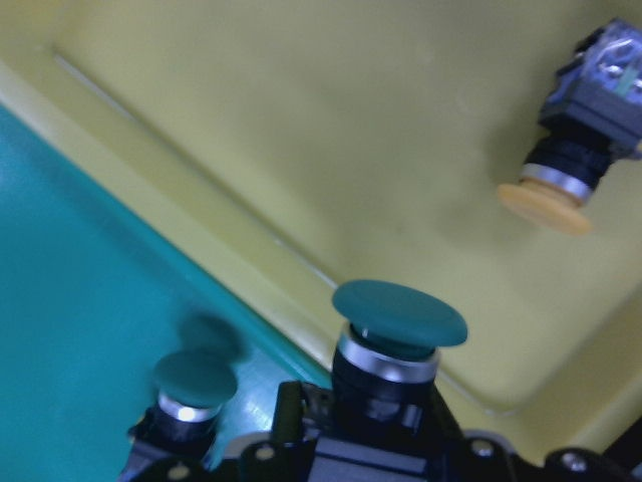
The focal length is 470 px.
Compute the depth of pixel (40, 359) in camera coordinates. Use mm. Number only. 240
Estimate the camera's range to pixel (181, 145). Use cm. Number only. 21.7
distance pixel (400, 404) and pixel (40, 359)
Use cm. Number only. 20.1
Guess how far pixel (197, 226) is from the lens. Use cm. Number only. 19.3
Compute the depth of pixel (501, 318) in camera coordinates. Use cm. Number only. 22.0
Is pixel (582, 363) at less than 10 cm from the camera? no
